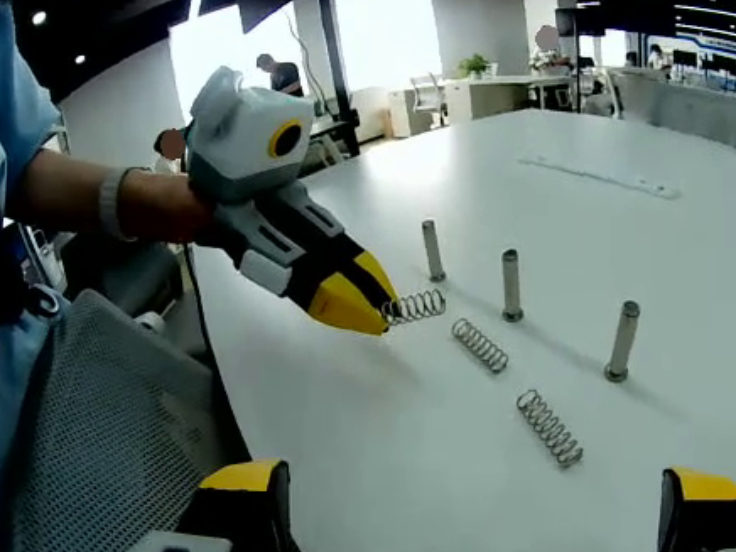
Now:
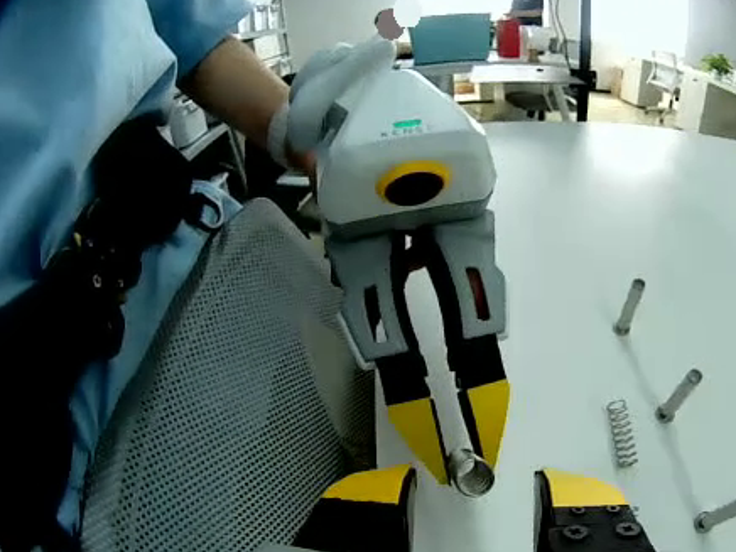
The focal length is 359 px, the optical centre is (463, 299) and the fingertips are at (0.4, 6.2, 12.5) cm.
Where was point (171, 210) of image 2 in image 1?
[14, 297]
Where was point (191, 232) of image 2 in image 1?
[34, 319]
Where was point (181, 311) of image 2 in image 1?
[41, 393]
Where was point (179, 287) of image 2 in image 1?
[33, 367]
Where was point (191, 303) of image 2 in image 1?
[49, 385]
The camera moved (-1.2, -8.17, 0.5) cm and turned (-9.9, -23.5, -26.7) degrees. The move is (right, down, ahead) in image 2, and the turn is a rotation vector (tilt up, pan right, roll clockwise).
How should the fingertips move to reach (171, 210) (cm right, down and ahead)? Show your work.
In image 1: (14, 297)
Lens distortion: too large to triangulate
Estimated depth ≈ 16.7 cm
Right of the camera ≈ -18.6 cm
Down from the camera ≈ -5.7 cm
Offset = (right, down, depth) − fingertips = (-18.6, -5.7, 16.7) − (0.4, 6.2, 12.5) = (-19.0, -11.9, 4.2) cm
Between the fingers? no
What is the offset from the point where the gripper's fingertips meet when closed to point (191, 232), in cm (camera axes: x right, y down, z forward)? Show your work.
In image 1: (34, 319)
Lens distortion: too large to triangulate
Estimated depth ≈ 18.0 cm
Right of the camera ≈ -17.6 cm
Down from the camera ≈ -4.3 cm
Offset = (right, down, depth) − fingertips = (-17.6, -4.3, 18.0) − (0.4, 6.2, 12.5) = (-18.0, -10.5, 5.5) cm
Between the fingers? no
